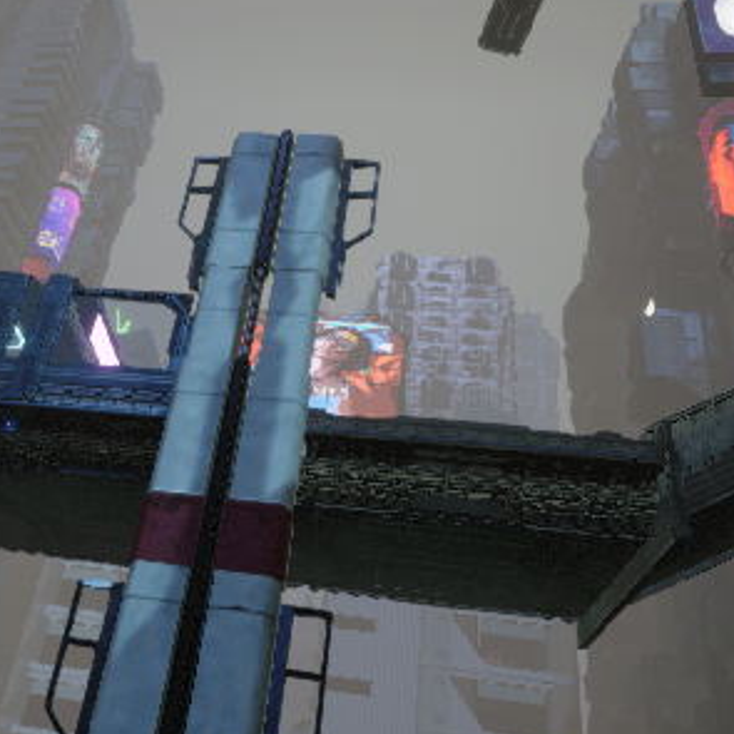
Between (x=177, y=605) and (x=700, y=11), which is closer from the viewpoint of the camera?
(x=177, y=605)

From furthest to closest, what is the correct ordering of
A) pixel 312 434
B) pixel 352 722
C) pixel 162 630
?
1. pixel 352 722
2. pixel 312 434
3. pixel 162 630

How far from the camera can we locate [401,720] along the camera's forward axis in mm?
72048

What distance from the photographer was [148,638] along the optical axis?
32.9 ft

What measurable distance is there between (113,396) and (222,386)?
8.65 feet

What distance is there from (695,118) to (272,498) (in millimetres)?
68110

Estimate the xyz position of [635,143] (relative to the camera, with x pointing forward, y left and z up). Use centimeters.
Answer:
(8506, -2460, 2111)

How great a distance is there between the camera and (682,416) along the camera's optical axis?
14.4m

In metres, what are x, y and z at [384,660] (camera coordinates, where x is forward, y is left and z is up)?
(75.08, -1.11, -28.00)

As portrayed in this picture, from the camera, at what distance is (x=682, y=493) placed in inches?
497

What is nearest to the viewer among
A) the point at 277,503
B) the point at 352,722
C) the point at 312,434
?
the point at 277,503

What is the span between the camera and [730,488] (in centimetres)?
1370

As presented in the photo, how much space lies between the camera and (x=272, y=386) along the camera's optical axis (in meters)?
12.5

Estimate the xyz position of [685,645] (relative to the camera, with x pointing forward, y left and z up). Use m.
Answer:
(58.64, -21.14, -19.49)

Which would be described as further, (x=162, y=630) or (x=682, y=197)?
(x=682, y=197)

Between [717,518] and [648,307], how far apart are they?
59345 millimetres

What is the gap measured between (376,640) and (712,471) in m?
67.2

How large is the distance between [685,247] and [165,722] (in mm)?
71607

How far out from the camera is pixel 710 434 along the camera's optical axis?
1436 centimetres

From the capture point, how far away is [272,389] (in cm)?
1244

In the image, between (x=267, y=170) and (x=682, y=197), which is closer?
(x=267, y=170)

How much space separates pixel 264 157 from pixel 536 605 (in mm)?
10163

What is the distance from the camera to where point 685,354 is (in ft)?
219
